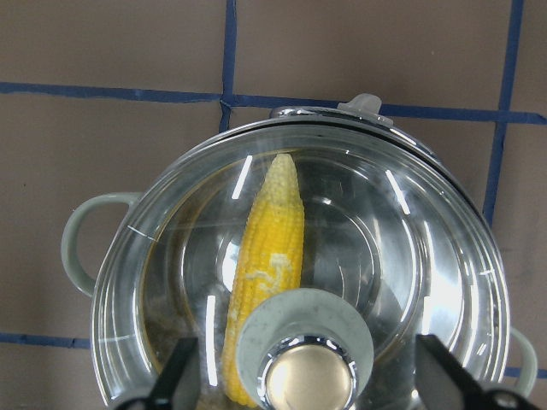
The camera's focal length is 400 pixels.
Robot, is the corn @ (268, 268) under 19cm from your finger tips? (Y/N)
Y

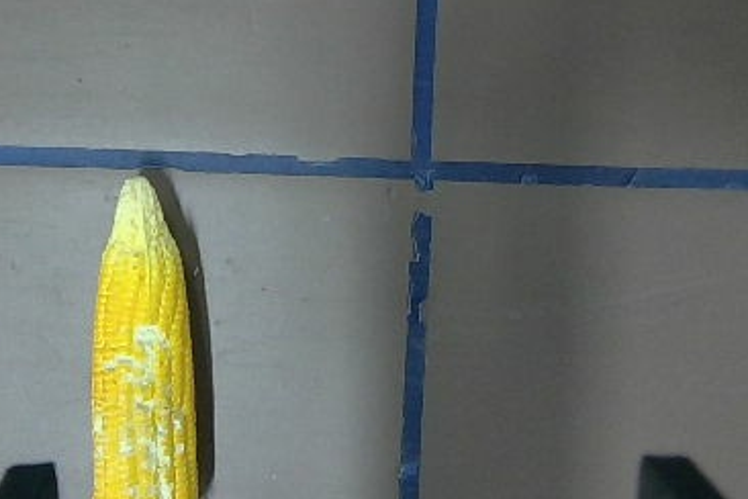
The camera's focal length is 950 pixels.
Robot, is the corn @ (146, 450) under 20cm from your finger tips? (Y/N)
N

